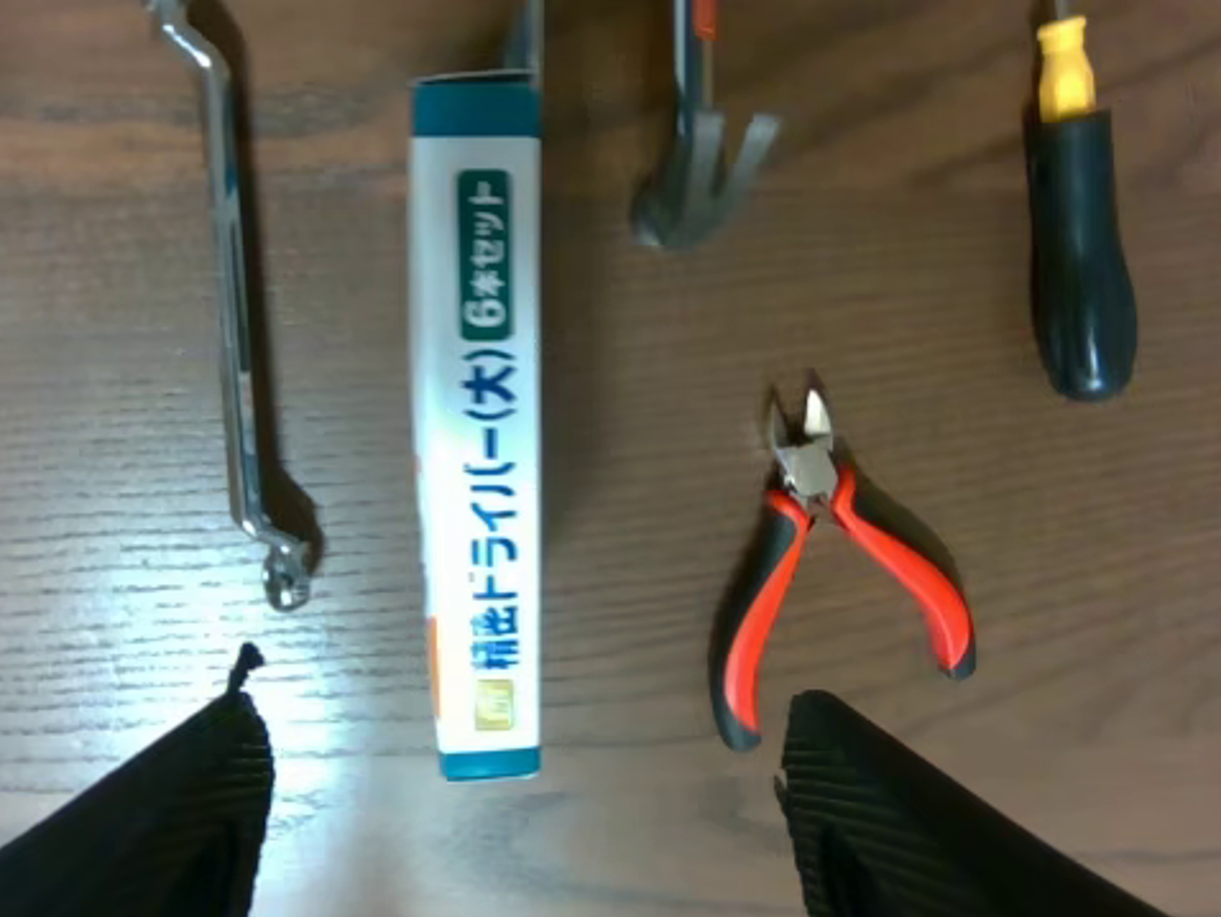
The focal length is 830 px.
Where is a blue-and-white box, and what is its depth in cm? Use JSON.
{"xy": [486, 409], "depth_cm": 14.7}
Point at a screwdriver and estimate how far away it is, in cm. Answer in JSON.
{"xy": [1079, 215], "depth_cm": 21.3}
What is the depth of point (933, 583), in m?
0.242
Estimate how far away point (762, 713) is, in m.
0.262
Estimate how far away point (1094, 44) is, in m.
0.218
